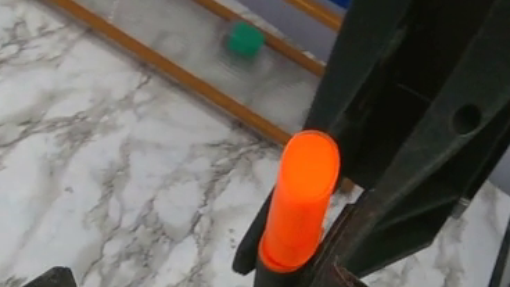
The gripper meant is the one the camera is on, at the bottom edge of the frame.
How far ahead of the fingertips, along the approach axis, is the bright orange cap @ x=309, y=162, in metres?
0.023 m
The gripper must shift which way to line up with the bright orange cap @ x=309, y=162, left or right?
Right
